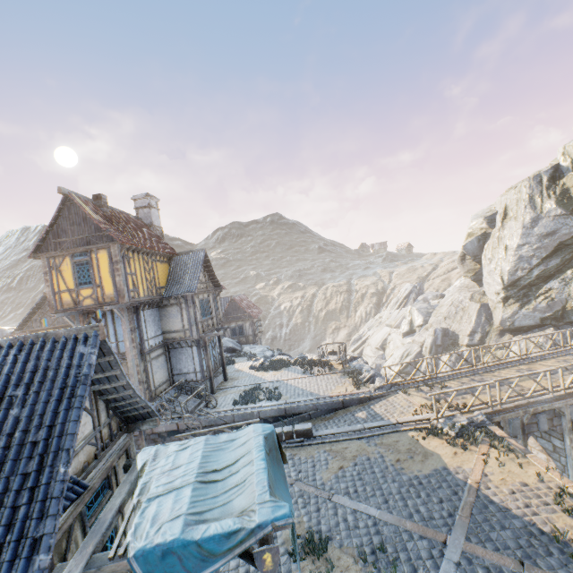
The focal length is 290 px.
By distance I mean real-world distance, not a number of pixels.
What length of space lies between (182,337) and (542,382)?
19879mm

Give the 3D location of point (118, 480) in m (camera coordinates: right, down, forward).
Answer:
(-3.79, 4.37, 6.46)

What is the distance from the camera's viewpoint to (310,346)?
185 feet

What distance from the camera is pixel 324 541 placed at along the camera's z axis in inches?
281

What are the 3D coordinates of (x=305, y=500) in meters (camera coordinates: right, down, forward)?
(0.60, 6.61, 8.87)

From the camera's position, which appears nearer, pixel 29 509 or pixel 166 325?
pixel 29 509

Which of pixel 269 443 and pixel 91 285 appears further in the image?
pixel 91 285

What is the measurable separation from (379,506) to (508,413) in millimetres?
7802

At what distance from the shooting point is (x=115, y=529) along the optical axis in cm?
610

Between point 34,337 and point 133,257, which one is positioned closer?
point 34,337

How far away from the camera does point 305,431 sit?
39.6 feet

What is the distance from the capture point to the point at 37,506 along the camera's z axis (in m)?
3.81

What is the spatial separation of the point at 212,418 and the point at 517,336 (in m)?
29.2

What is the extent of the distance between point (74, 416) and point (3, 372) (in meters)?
1.76

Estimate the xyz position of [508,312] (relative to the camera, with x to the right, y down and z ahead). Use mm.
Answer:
(21402, 2465, 27672)

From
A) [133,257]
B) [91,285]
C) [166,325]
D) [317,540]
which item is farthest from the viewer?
[166,325]

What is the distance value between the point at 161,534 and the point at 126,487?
1892 mm

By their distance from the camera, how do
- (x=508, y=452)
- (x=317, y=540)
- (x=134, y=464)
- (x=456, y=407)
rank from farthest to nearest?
(x=456, y=407)
(x=508, y=452)
(x=317, y=540)
(x=134, y=464)

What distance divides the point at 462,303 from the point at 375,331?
16657 mm

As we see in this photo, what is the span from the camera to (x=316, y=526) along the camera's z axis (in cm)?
785

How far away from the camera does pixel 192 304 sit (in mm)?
18688

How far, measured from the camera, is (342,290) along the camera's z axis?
237 feet

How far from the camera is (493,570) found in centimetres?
612
